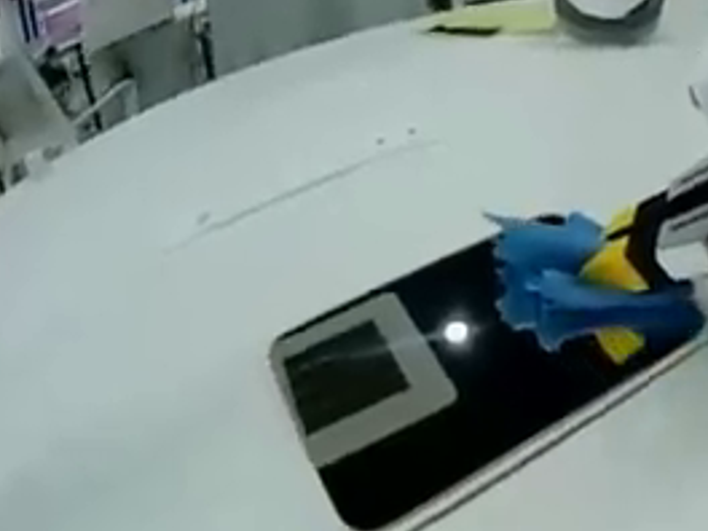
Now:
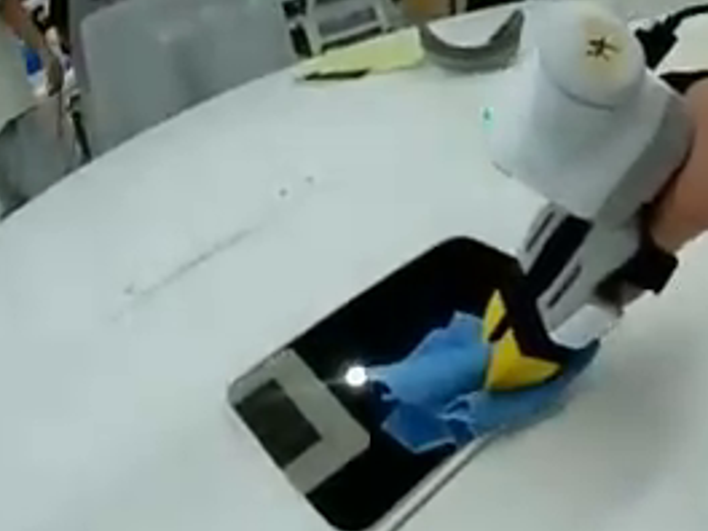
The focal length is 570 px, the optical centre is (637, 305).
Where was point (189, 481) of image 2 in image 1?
[217, 430]
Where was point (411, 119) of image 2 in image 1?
[535, 84]
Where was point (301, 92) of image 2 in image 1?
[423, 44]
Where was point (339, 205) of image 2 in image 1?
[440, 162]
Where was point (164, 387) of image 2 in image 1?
[217, 326]
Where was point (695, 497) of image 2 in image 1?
out of view
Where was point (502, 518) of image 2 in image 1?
out of view
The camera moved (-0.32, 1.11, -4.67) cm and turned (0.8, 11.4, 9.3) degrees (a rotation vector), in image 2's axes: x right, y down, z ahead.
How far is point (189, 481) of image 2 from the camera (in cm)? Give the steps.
In image 1: (217, 430)
Lens distortion: too large to triangulate
Estimated depth: about 24.9 cm
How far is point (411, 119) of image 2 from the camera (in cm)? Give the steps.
In image 1: (535, 84)
Lens distortion: too large to triangulate
Estimated depth: about 65.9 cm
